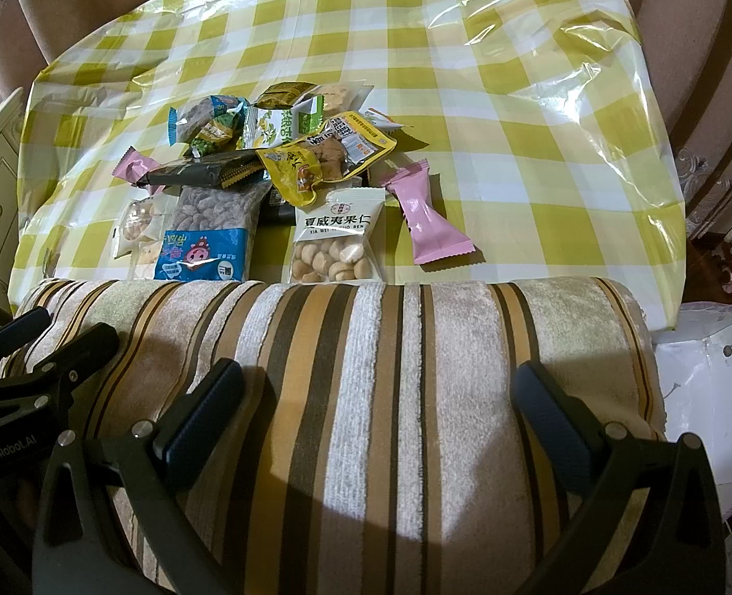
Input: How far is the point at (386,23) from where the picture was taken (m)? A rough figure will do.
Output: 0.34
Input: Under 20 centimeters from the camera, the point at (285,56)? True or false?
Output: False.
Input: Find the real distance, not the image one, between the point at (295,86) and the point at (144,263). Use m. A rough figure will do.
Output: 0.23
